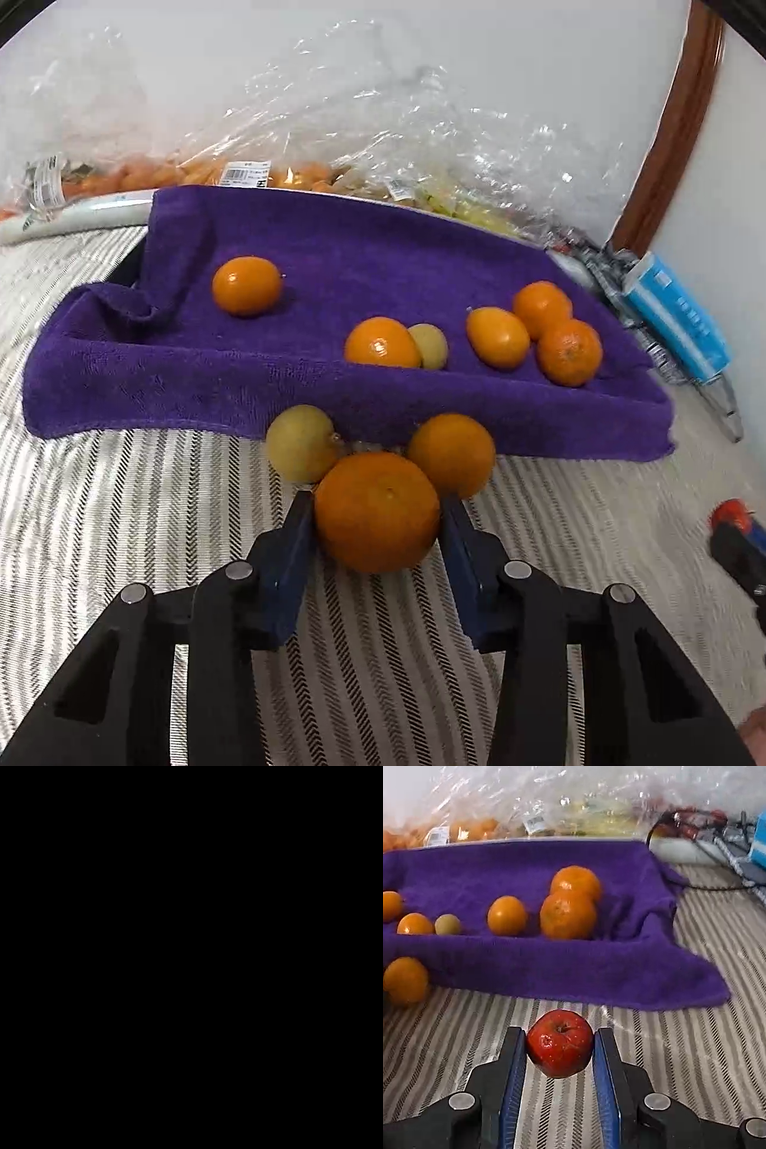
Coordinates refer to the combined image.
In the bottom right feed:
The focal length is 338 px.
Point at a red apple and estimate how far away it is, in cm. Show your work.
Pixel: (560, 1042)
Opposite edges: (537, 1066), (586, 1019)
Apparent size = sqrt((586 - 537)**2 + (1066 - 1019)**2) = 68 px
Real size ~ 2.4 cm
Distance from the camera = focal length * real size / apparent size = 338 * 2.4 / 68 = 11.9 cm
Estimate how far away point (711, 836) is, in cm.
36.1
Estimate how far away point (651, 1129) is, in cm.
7.0
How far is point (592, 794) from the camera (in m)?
0.408
